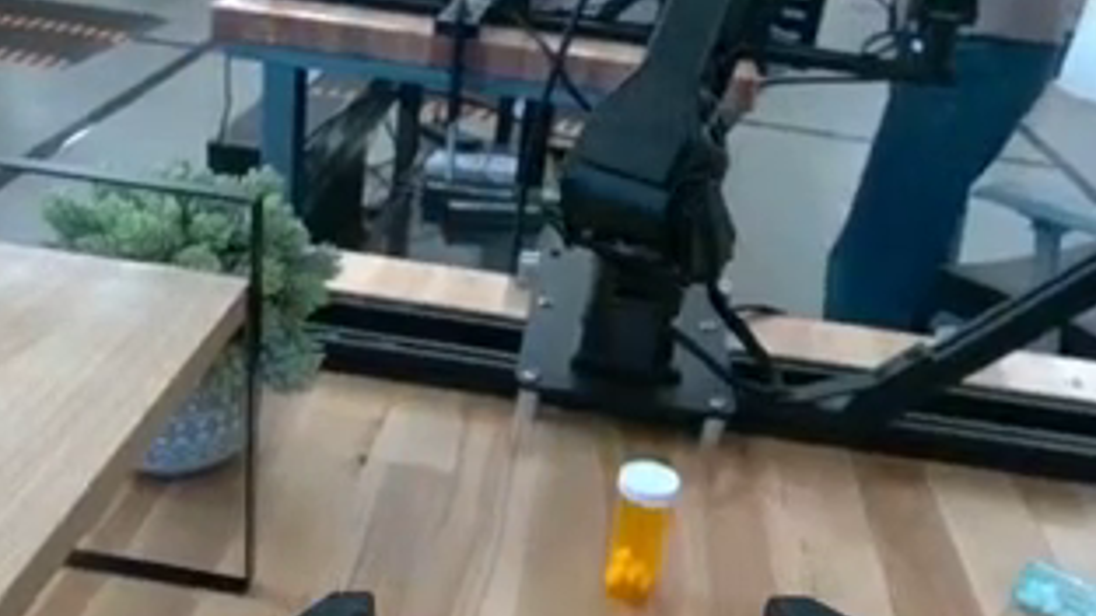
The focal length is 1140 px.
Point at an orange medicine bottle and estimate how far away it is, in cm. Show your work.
Location: (646, 477)
Edge pixels: (631, 601), (651, 462)
Apparent size = √((651 − 631)² + (601 − 462)²) = 140 px
Physical size ≈ 6.6 cm
Distance = focal length × physical size / apparent size = 1140 × 6.6 / 140 = 53.7 cm
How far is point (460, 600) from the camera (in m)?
0.51
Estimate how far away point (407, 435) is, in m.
0.63
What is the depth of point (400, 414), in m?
0.64
